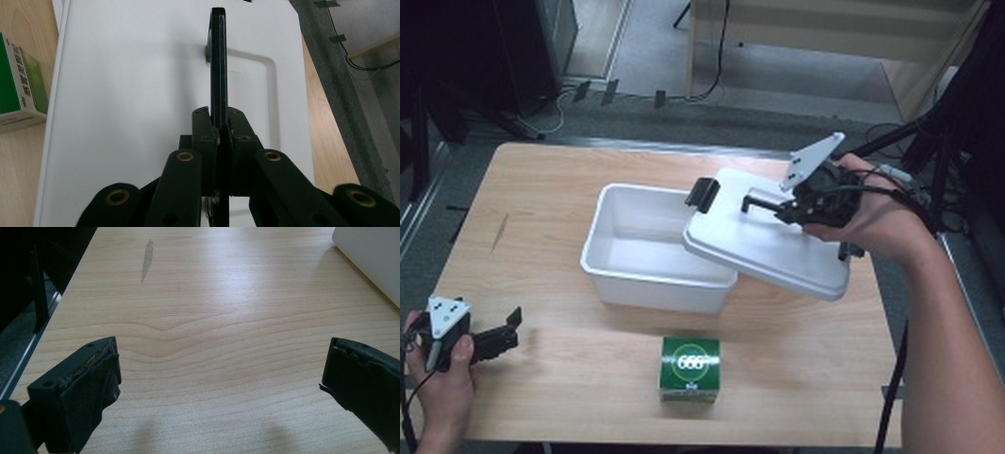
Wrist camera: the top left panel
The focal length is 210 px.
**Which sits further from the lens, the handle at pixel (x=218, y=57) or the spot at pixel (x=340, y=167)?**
spot at pixel (x=340, y=167)

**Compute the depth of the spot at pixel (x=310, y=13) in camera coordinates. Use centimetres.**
130.5

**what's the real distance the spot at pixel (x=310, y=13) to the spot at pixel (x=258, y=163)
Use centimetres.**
155.9

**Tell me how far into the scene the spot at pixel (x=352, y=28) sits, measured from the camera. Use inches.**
54.8

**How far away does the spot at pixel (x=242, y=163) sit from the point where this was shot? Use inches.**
3.1

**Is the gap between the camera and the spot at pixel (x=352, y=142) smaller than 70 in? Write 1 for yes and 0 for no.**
1

